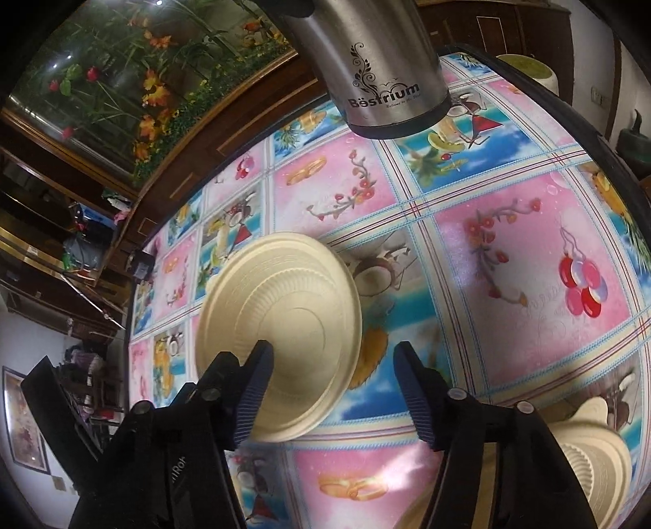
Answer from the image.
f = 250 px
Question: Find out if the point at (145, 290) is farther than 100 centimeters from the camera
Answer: No

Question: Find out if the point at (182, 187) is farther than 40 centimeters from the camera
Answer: Yes

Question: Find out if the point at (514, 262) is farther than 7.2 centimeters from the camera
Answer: Yes

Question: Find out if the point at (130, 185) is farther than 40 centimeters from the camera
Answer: Yes

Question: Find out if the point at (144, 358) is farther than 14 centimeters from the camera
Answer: Yes

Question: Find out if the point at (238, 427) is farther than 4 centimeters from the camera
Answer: Yes

